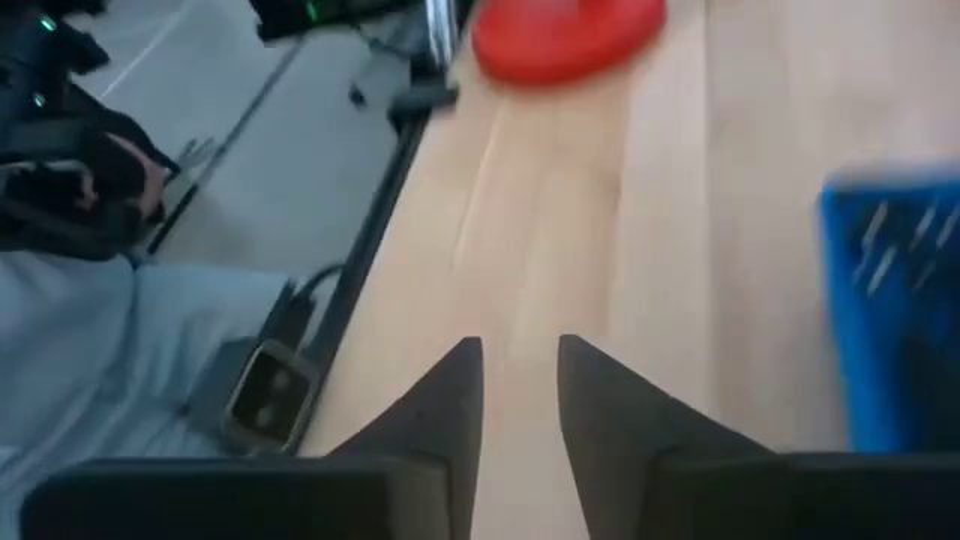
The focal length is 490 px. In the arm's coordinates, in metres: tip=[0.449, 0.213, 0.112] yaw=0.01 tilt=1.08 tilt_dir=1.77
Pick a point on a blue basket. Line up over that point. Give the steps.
Blue basket: pixel (905, 272)
Spot straight below the gripper: (597, 492)
Error right in the picture ≈ 0.121 m
Error up in the picture ≈ 0.052 m
Picture right, in the arm's axes = (cos(yaw), sin(yaw)) = (cos(0.01), sin(0.01)) = (1.000, 0.010)
Picture up, in the arm's axes = (-sin(yaw), cos(yaw)) = (-0.010, 1.000)
Move = error right × picture right + error up × picture up = 0.121 × (1.000, 0.010) + 0.052 × (-0.010, 1.000) = (0.120, 0.053) m
New position = tip + move = (0.449, 0.213) + (0.120, 0.053) = (0.569, 0.266) m
Distance to move = √(0.120² + 0.053²) = 0.131 m
Lined up before moving (within 0.02 m)? 0.131 ≥ 0.02, so no
